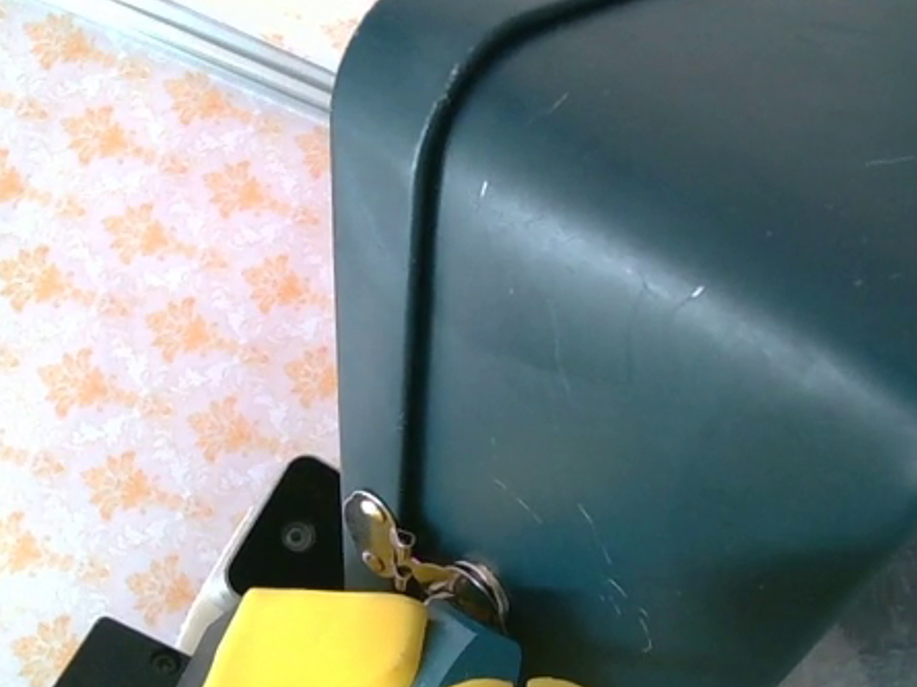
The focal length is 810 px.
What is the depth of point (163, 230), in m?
0.716
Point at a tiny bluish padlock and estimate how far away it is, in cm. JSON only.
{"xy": [470, 644], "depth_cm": 11.4}
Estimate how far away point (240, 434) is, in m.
0.712
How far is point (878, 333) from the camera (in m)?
0.067
